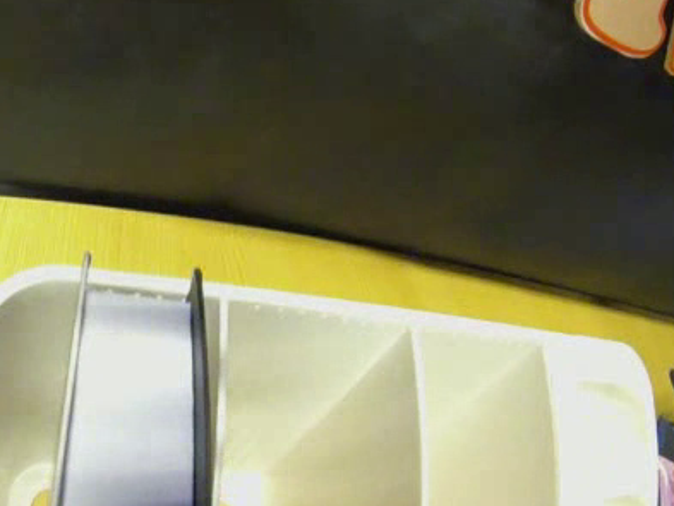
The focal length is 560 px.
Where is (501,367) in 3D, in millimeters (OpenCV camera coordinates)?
(83, 55, 253)

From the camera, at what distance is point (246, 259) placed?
0.41 metres

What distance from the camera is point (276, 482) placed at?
0.27 metres

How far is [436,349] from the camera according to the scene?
0.756 ft

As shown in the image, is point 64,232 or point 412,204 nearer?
point 64,232

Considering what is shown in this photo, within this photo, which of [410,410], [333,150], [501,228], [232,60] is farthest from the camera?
[501,228]

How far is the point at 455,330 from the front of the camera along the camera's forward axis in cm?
22.5

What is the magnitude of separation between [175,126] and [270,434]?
0.707ft

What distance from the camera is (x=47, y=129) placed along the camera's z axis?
0.30 m

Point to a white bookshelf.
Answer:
(481, 474)

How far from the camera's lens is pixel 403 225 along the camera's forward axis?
1.513ft

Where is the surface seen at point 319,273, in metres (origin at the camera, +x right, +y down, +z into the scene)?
(-0.014, 0.018, 0.445)

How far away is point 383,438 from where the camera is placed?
21.0 centimetres

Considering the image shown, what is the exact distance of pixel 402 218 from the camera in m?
0.45

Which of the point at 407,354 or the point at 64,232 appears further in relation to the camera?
the point at 64,232

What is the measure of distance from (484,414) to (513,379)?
26mm

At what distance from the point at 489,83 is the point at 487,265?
235 millimetres
